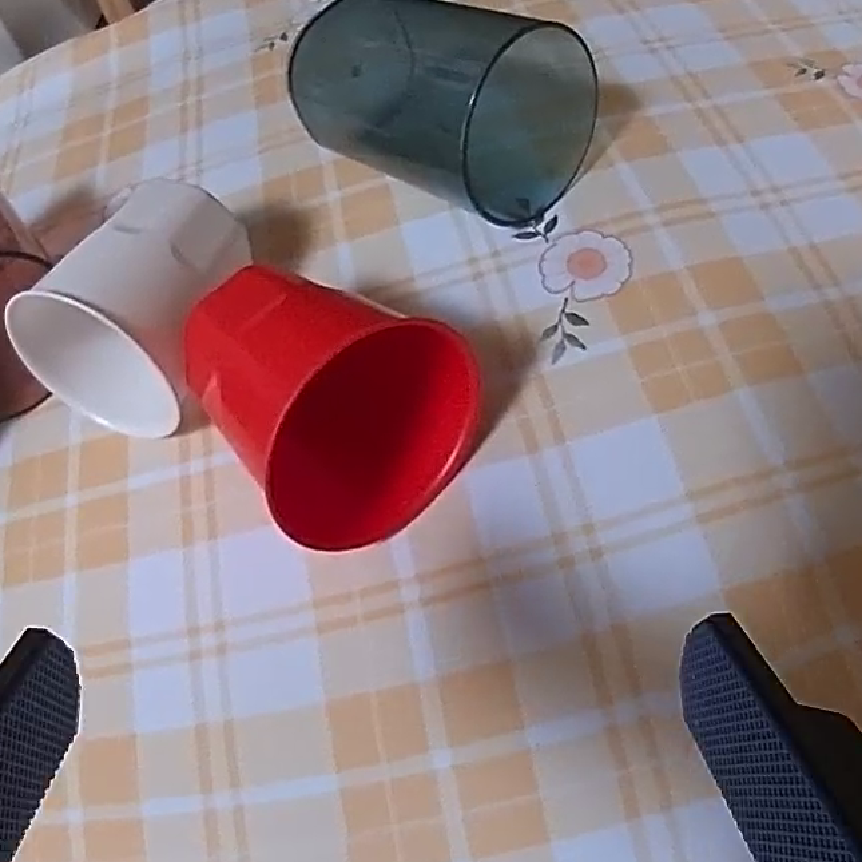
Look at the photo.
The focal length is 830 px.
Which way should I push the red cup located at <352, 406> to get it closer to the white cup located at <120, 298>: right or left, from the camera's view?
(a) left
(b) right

a

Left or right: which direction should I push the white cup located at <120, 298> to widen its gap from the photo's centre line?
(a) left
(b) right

a

